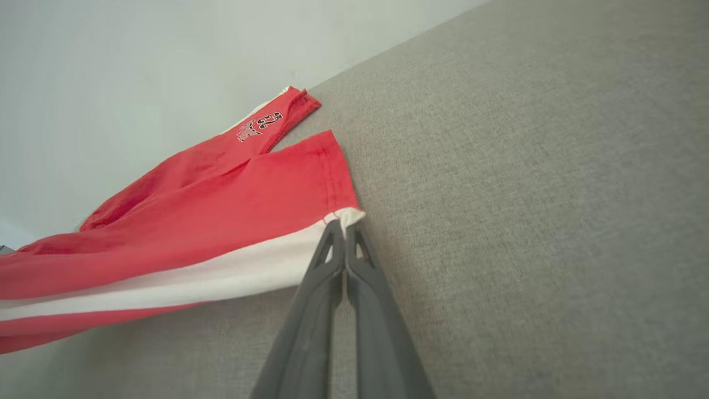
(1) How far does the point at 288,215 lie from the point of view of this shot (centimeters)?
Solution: 19.7 centimeters.
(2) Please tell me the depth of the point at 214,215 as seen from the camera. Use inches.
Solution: 9.0 inches.
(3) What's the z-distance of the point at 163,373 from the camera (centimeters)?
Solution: 17.0 centimeters.
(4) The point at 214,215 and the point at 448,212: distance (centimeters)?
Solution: 18.9 centimeters.
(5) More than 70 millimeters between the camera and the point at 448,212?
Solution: Yes.
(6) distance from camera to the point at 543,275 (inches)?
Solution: 4.5 inches.
